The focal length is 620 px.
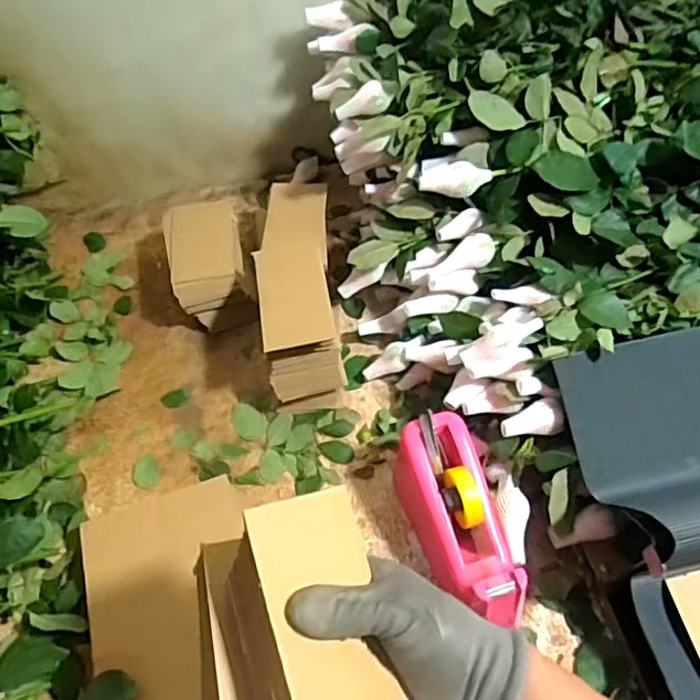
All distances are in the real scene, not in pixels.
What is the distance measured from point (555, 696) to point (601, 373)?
352 mm

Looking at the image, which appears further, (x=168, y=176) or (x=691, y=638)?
(x=168, y=176)

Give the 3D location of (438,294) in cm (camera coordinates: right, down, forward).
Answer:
(10.7, -6.7, 74.3)

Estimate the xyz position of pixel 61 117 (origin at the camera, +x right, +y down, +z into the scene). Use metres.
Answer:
(-0.401, -0.323, 0.856)

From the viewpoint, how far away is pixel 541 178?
26.58 inches

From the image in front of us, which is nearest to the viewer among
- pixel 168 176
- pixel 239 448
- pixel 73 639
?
pixel 73 639

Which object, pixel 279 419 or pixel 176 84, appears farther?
pixel 176 84

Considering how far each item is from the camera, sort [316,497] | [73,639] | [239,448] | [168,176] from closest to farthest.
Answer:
[316,497]
[73,639]
[239,448]
[168,176]

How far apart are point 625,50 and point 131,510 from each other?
818 millimetres

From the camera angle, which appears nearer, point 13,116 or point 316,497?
point 316,497

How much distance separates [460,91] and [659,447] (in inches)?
18.12

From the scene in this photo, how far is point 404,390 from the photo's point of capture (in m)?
0.752

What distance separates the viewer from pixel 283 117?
36.36 inches

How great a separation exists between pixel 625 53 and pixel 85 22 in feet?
2.299

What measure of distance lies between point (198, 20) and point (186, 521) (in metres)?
0.656

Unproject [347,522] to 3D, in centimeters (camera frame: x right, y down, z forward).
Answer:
(-0.2, 11.1, 39.7)

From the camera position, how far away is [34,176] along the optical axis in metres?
0.937

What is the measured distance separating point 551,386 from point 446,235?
22.8cm

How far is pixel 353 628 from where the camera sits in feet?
1.126

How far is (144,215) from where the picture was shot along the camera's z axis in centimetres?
97.3

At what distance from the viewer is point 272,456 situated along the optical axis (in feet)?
2.365

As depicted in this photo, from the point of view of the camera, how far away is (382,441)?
72.2 centimetres

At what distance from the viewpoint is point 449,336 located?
712 millimetres
